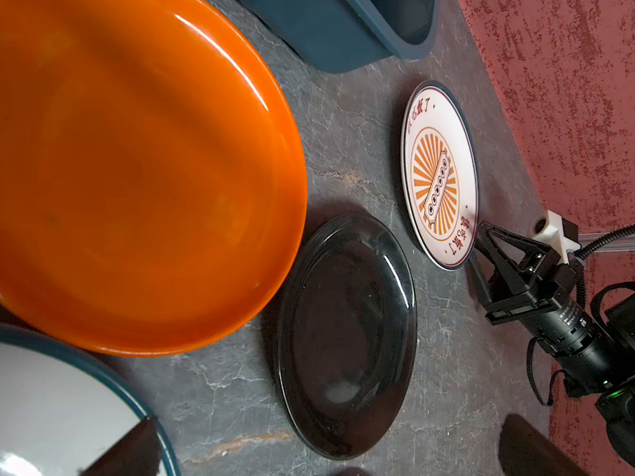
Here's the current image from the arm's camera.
Looking at this wrist camera image, in which direction, left or right, would the orange plate at x=106, y=137 have to be shifted to sit in line with the gripper?
right
Comparing the white plate at x=438, y=150 with the plastic bin at x=345, y=26, which one lies farther from the fingertips of the gripper?
white plate
On the screen, to get to the plastic bin at x=345, y=26, which vertical direction does the orange plate at x=106, y=137 need to take?
up
For the white plate at x=438, y=150 to reach the orange plate at x=106, y=137, which depth direction relative to the camera is needed: farther or closer?
closer
